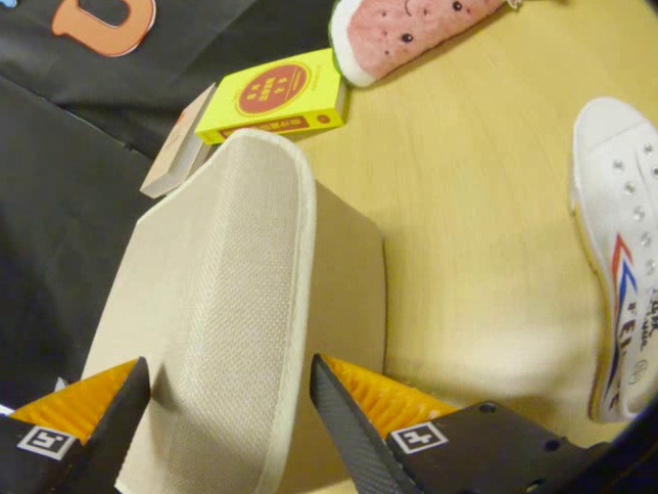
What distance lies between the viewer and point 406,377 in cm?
23.3

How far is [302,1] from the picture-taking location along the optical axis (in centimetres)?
49.5

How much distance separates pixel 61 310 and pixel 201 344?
3.334 ft

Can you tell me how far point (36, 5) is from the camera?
371mm

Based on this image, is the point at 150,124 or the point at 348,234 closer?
the point at 348,234

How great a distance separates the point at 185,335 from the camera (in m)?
0.12

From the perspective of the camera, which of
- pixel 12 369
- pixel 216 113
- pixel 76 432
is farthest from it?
pixel 12 369

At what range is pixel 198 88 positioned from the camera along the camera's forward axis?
0.72 m

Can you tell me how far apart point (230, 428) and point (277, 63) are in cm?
58.3

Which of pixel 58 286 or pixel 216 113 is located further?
pixel 58 286

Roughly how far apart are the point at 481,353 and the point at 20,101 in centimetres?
132.9

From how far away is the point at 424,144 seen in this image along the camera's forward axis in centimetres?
34.0

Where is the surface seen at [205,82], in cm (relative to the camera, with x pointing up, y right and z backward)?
(48.7, -29.3, -70.3)

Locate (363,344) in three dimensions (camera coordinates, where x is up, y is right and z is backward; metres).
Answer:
(-0.077, 0.027, -0.223)

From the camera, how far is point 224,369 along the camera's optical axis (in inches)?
4.63

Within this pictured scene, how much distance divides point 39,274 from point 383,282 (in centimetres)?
100.6

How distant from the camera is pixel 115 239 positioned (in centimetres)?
88.5
